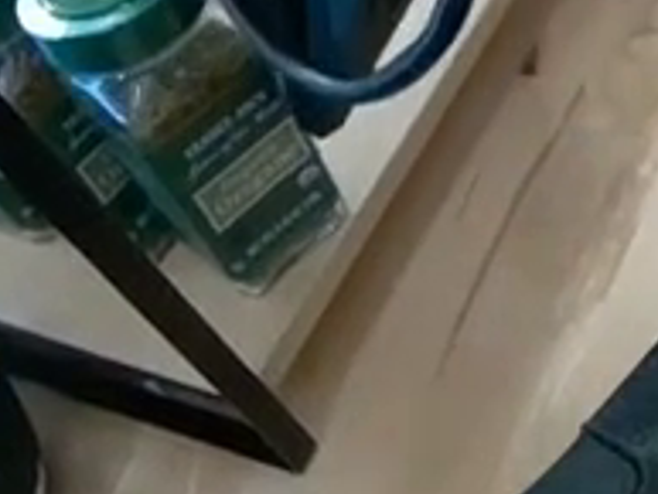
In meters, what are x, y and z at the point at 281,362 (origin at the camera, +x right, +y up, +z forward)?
(-0.012, -0.034, 0.346)

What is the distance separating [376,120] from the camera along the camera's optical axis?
38.5 cm

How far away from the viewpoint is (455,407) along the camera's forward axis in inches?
14.16

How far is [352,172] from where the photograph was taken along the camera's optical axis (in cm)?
37.3

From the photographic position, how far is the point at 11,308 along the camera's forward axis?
0.39m

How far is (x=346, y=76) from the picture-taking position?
0.29 m

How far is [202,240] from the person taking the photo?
0.33 meters

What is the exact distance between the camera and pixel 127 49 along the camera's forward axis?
286mm

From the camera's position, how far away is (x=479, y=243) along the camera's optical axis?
1.293 feet

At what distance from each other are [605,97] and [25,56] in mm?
209

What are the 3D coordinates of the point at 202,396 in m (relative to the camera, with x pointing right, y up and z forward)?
(-0.034, -0.043, 0.345)

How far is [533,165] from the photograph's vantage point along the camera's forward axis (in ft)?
1.33

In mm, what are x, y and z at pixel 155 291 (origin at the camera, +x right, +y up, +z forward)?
(-39, -10, 286)
